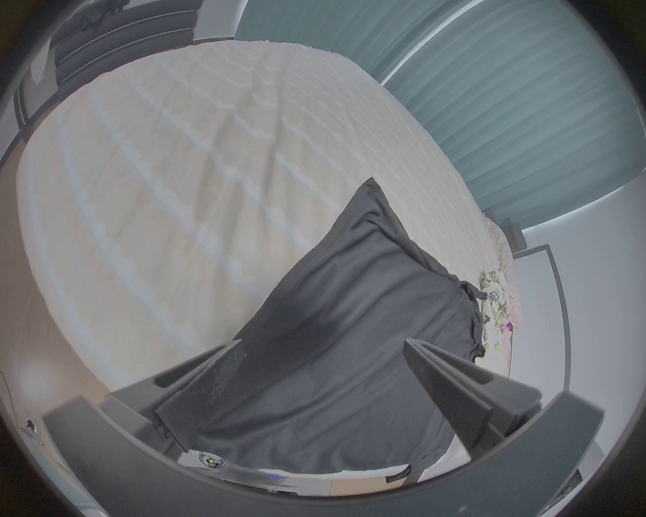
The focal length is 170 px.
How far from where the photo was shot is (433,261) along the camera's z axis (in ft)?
1.09

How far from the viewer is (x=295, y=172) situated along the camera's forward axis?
0.22 metres

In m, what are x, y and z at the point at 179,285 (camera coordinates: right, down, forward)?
(-0.127, 0.024, 0.127)

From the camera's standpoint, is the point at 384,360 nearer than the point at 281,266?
No

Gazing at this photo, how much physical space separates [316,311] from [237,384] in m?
0.10

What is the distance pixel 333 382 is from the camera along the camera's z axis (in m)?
0.17

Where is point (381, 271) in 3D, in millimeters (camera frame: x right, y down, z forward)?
(87, 18, 250)

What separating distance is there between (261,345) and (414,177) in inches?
20.45

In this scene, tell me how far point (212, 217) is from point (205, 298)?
80mm

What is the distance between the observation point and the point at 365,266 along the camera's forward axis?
236mm

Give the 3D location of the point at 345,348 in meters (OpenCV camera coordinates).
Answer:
(0.026, 0.103, 0.187)

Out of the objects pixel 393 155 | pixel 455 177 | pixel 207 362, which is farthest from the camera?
pixel 455 177

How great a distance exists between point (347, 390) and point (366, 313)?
98 mm

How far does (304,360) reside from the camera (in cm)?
15.9

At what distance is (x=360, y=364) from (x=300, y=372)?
0.08 m

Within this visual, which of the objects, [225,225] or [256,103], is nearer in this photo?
[225,225]

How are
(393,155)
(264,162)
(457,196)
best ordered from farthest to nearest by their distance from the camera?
(457,196), (393,155), (264,162)

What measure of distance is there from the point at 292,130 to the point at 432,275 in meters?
0.38

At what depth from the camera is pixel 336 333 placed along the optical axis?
0.612 feet

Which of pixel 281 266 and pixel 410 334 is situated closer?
pixel 281 266

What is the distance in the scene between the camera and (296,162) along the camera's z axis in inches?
9.04

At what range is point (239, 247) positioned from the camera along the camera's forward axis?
0.16m

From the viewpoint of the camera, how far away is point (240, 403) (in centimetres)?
11.9
